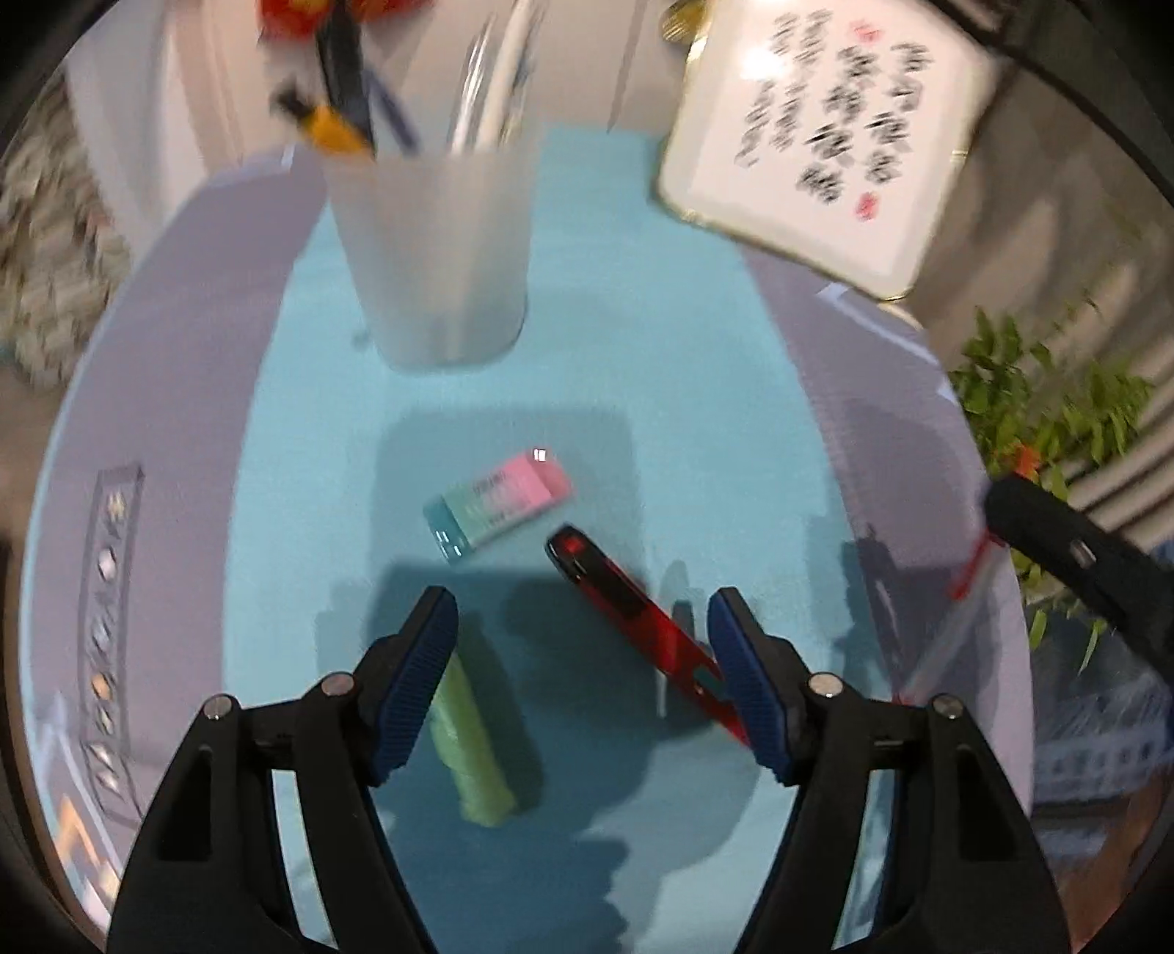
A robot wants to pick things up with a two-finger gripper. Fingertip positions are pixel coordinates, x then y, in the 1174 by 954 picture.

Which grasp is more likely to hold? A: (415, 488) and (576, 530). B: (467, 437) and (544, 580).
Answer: B

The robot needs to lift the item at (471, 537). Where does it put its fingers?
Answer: [[470, 457], [531, 559]]

